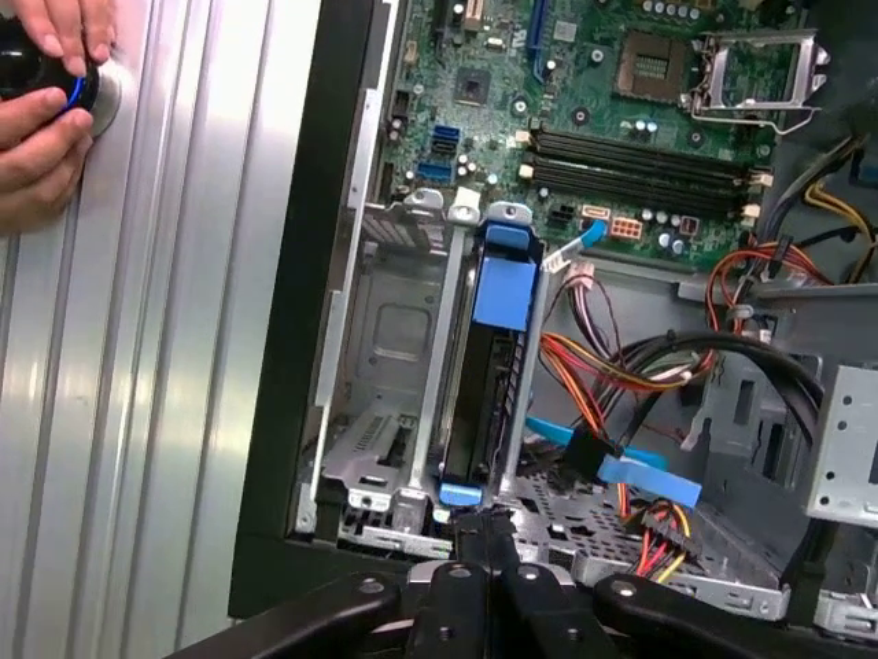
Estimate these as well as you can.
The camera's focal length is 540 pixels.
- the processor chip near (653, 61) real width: 0.041 m
